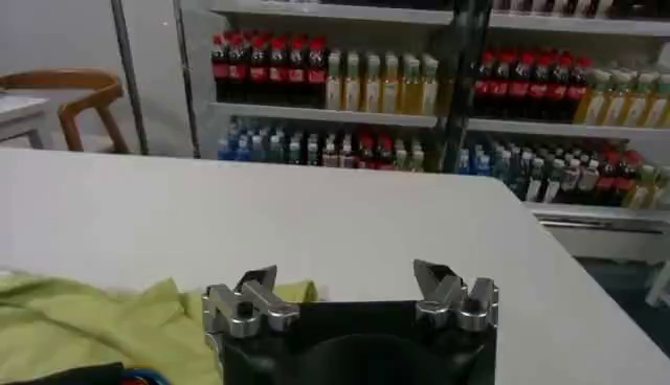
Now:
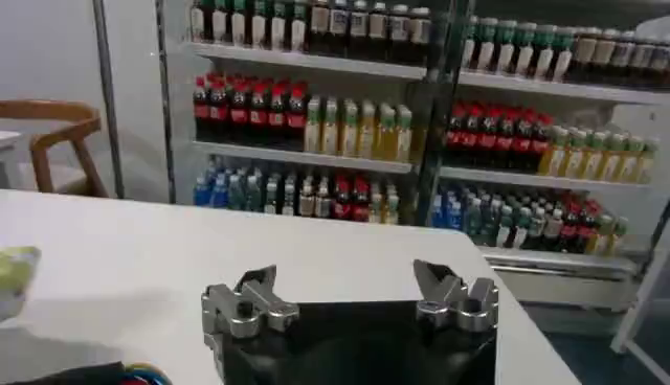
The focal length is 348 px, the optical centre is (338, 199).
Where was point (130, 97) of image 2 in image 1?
[148, 62]
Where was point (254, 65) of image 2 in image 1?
[271, 19]
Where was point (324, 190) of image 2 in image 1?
[347, 148]
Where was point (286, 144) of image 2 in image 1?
[308, 102]
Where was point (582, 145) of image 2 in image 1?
[625, 90]
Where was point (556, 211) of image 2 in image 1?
[592, 163]
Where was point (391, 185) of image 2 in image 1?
[415, 141]
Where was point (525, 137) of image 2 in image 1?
[560, 83]
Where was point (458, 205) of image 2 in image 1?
[486, 159]
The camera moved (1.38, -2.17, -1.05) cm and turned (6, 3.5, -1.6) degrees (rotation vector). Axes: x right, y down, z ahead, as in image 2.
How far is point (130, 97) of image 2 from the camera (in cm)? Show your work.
Match in image 1: (148, 62)
Lens distortion: small
Corrected for the turn = (148, 62) rotated by (-6, -3.5, 1.6) degrees = (130, 93)
Shift in y = 93 - 97 = -4 px, too small to triangulate
Estimated depth ≈ 185.9 cm
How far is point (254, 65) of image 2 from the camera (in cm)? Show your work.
Match in image 1: (271, 19)
Lens distortion: small
Corrected for the turn = (271, 19) rotated by (-6, -3.5, 1.6) degrees = (257, 59)
Shift in y = 59 - 65 = -6 px, too small to triangulate
Estimated depth ≈ 155.9 cm
